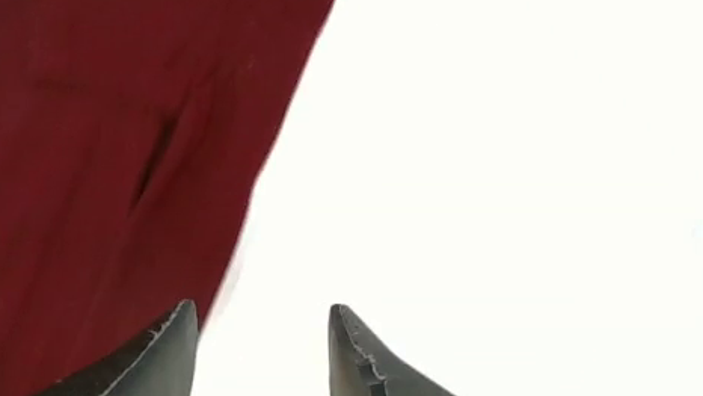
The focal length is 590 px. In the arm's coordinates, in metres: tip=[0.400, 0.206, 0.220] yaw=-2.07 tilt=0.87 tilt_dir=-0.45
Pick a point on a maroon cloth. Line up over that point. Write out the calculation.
Maroon cloth: at (109, 46)
Where the gripper would land: (298, 274)
Error right in the image ≈ -0.110 m
Error up in the image ≈ 0.133 m
Image right, in the arm's axes = (cos(yaw), sin(yaw)) = (cos(-2.07), sin(-2.07)) = (-0.479, -0.878)
Image up, in the arm's axes = (-sin(yaw), cos(yaw)) = (0.878, -0.479)
Move = error right * image right + error up * image up = -0.110 * (-0.479, -0.878) + 0.133 * (0.878, -0.479) = (0.169, 0.033) m
New position = tip + move = (0.400, 0.206) + (0.169, 0.033) = (0.569, 0.239) m
Distance to move = sqrt(0.169^2 + 0.033^2) = 0.172 m
Lined up to begin with (within 0.02 m)? 0.172 >= 0.02, so no
